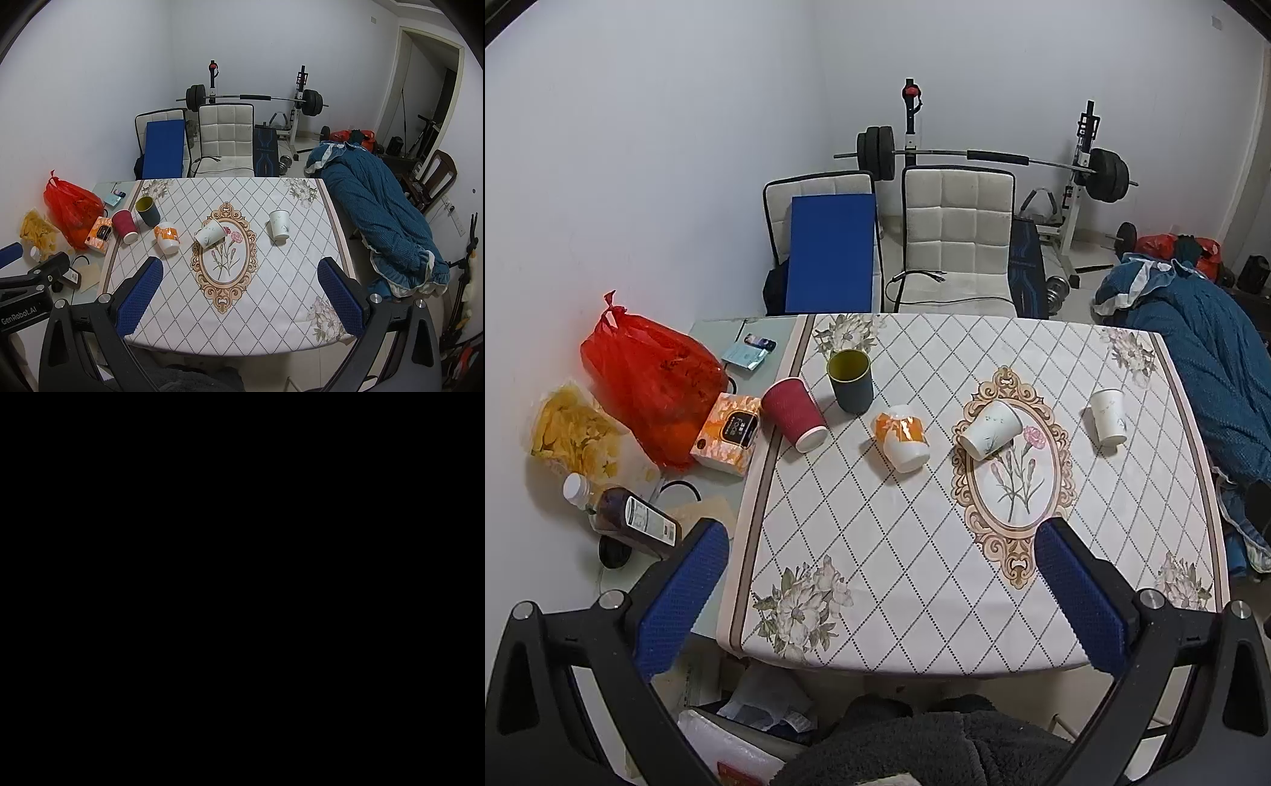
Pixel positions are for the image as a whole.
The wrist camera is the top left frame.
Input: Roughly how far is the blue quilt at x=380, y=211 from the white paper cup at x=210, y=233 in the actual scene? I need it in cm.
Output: Roughly 126.8 cm.
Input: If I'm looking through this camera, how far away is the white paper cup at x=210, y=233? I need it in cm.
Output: Roughly 57.2 cm.
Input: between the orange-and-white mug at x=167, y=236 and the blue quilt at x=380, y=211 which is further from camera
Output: The blue quilt.
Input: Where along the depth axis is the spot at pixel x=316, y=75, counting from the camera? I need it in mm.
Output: Roughly 1753 mm.
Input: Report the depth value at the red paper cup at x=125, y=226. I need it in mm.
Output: Roughly 568 mm.
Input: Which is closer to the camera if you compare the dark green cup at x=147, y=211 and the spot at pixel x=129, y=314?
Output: The spot at pixel x=129, y=314.
